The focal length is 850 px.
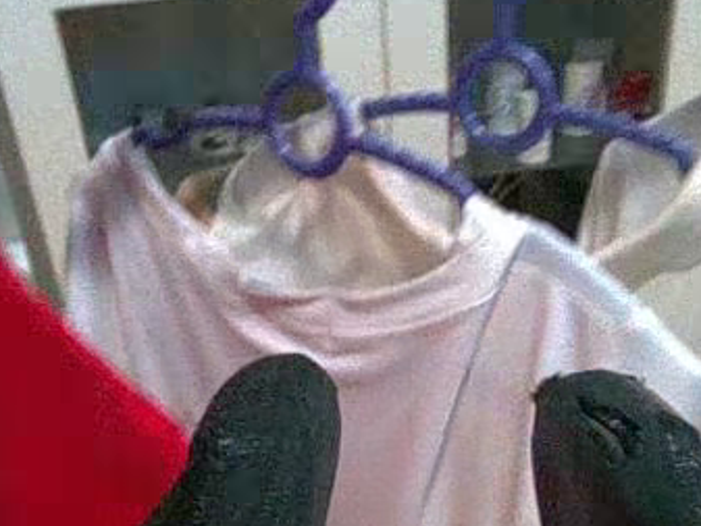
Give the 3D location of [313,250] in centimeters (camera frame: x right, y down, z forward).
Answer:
(-1.7, -0.5, 39.3)

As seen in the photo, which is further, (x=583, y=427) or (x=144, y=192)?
(x=144, y=192)

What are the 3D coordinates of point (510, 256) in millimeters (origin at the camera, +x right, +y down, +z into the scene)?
(54, -2, 287)

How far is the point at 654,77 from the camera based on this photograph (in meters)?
0.988

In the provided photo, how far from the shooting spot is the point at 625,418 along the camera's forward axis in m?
0.082

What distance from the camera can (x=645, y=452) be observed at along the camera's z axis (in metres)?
0.076

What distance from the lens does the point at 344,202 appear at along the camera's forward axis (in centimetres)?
39.0

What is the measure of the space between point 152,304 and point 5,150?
21.57 inches

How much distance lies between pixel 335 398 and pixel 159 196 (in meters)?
0.305

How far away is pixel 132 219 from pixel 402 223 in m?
0.131

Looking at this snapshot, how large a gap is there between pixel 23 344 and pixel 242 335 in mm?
122

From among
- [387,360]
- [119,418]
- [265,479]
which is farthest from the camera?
[387,360]

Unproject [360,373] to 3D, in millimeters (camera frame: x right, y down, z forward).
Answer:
(4, 45, 339)

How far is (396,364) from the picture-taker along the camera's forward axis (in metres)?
0.328

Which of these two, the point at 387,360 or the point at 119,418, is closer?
the point at 119,418

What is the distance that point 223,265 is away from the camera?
37.1cm

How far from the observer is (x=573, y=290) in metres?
0.280

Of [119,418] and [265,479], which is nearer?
[265,479]

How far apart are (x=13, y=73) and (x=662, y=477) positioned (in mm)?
872

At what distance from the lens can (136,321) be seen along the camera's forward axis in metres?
0.428

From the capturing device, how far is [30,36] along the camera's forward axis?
83.2cm

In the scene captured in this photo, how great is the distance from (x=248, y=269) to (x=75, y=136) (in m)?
0.569

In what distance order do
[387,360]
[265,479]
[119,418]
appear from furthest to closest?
[387,360]
[119,418]
[265,479]
